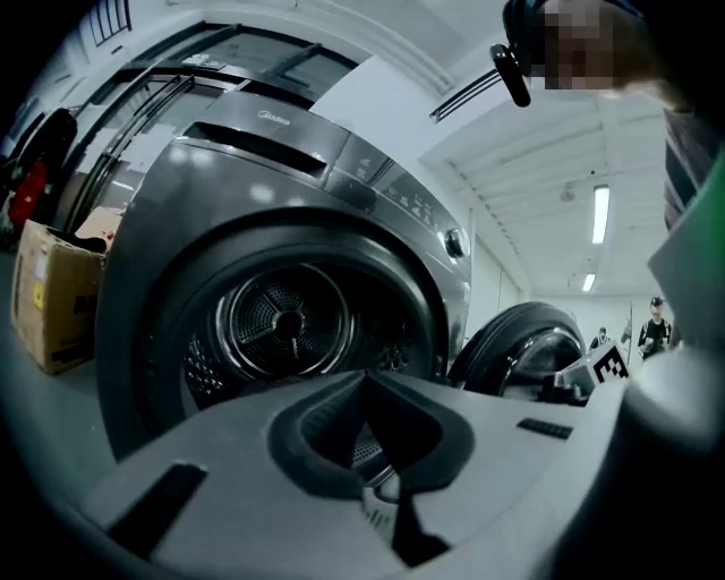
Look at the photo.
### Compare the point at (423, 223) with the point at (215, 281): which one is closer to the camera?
the point at (215, 281)

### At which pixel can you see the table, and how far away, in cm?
no table visible

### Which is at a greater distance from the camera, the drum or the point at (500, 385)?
the drum

